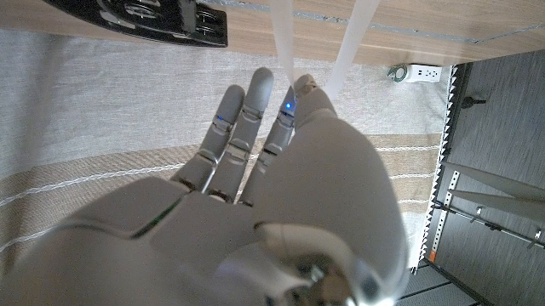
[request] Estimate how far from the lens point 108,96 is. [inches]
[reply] 19.1 inches
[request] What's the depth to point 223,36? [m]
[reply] 0.319 metres
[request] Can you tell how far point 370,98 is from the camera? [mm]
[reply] 692 millimetres
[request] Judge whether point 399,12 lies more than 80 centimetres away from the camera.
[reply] no
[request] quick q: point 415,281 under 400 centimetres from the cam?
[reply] yes
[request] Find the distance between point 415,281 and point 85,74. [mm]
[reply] 2490 millimetres
